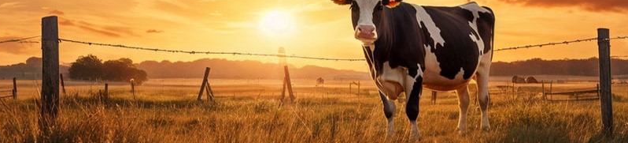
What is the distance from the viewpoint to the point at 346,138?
582 cm

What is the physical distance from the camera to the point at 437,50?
31.5 ft

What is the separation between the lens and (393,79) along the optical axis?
899 cm

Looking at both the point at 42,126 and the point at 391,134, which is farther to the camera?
the point at 391,134

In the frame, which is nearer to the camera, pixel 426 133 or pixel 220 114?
pixel 426 133

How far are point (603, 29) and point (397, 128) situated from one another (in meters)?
3.43

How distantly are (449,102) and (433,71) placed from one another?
1859 cm

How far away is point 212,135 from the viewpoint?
220 inches

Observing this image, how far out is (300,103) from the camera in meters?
20.9

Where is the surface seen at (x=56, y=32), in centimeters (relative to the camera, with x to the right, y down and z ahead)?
(-287, -43, 759)

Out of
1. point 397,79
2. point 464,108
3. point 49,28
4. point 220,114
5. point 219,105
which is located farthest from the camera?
point 219,105

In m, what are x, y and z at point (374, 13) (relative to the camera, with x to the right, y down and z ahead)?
(0.78, -0.75, 8.59)

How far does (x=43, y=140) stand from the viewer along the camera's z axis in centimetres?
556

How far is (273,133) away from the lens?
5.65 m

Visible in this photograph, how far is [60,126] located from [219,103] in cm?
1589

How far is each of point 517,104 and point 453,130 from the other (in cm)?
205

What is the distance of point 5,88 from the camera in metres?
65.4

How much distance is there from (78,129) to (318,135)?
2.16 m

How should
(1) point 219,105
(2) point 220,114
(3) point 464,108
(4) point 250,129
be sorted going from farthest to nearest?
1. (1) point 219,105
2. (2) point 220,114
3. (3) point 464,108
4. (4) point 250,129

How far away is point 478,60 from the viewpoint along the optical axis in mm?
10860

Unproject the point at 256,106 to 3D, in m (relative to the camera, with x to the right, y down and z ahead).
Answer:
(-1.57, 0.95, 18.61)

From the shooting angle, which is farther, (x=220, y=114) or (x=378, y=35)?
(x=220, y=114)

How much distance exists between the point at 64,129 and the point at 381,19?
4298 millimetres
